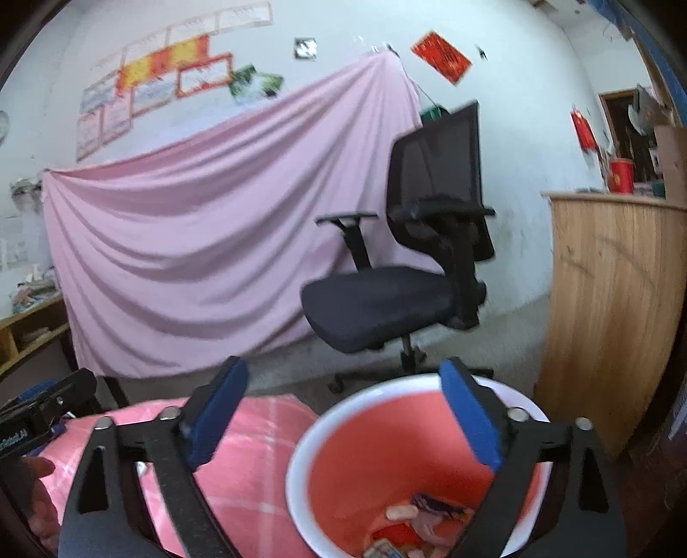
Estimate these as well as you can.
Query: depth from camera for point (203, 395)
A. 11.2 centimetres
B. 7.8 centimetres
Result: B
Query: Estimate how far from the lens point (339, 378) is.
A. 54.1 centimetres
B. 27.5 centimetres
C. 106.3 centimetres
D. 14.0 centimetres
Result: C
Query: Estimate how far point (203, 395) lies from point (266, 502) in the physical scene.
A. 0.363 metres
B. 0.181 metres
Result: B
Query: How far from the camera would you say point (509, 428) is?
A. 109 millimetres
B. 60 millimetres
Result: B
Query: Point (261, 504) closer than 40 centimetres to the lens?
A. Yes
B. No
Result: A
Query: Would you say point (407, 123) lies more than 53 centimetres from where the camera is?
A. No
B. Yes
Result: B
